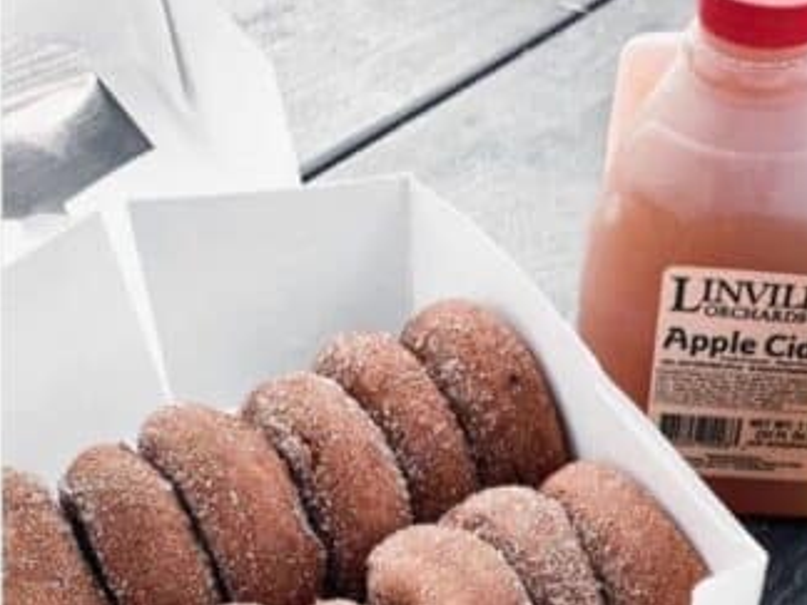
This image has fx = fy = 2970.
From the viewpoint of this photo, the barcode is 989 millimetres away.
The additional distance from the camera to the spot at pixel 310,168, beyond the spot at pixel 280,409, is 205 millimetres.
Between the spot at pixel 178,509 and the spot at pixel 571,150, the one more in the foreground is the spot at pixel 178,509.
